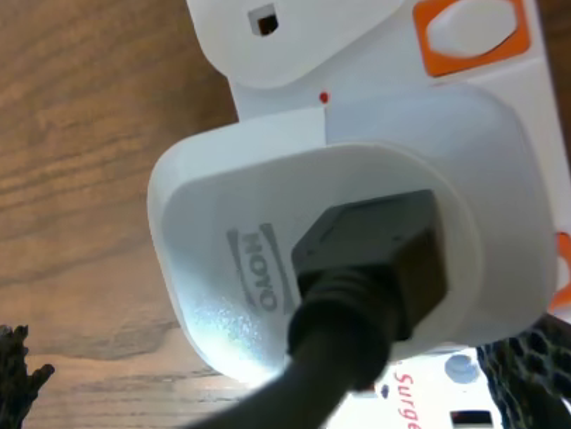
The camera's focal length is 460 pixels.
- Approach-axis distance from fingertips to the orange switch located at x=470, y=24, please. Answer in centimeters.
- around 2.4 centimeters
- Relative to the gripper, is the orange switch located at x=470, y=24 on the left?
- no
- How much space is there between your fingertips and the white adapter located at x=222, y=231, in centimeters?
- around 3.1 centimeters
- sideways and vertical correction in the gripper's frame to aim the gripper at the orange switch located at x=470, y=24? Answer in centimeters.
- right: 4.7 centimeters, then up: 6.2 centimeters
